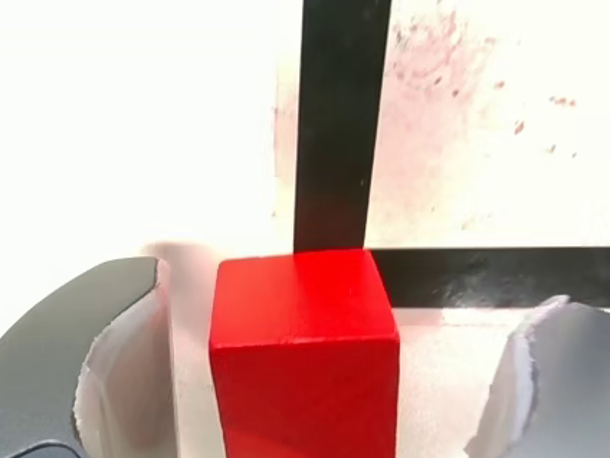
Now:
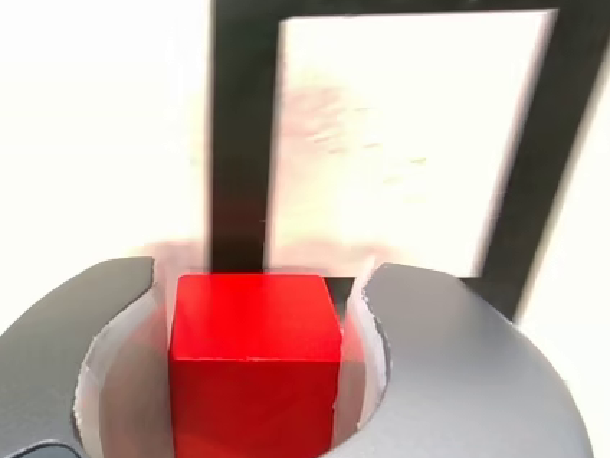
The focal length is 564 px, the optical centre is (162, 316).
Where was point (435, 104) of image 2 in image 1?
[593, 26]
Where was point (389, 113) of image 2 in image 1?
[527, 42]
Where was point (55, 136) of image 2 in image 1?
[116, 88]
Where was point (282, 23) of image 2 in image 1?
out of view
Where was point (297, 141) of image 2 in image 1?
[405, 85]
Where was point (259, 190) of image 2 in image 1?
[356, 147]
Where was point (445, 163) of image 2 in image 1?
[599, 105]
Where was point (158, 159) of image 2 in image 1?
[235, 112]
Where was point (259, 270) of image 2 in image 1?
[352, 242]
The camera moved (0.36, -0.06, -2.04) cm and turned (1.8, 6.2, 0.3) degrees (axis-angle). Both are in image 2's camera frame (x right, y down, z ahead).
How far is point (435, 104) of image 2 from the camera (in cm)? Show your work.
Same point in image 1: (593, 26)
Lens distortion: small
Without the rotation = (593, 26) rotated by (-1.8, -6.2, -0.3) degrees = (497, 66)
Disparity in x = 497 - 435 = 62 px
Pixels from centre = 497 - 162 = 335 px
Depth = (focal length * move right - pixels from centre * move ahead) / disparity = (564 * 0.36 - 335 * (-2.04)) / 62 = (203.04 - (-683.4)) / 62 = 886.44 / 62 = 14.3 cm
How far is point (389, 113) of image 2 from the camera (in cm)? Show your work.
Same point in image 1: (527, 42)
Lens distortion: small
Without the rotation = (527, 42) rotated by (-1.8, -6.2, -0.3) degrees = (440, 77)
Disparity in x = 440 - 389 = 51 px
Pixels from centre = 440 - 162 = 278 px
Depth = (focal length * move right - pixels from centre * move ahead) / disparity = (564 * 0.36 - 278 * (-2.04)) / 51 = (203.04 - (-567.12)) / 51 = 770.16 / 51 = 15.1 cm
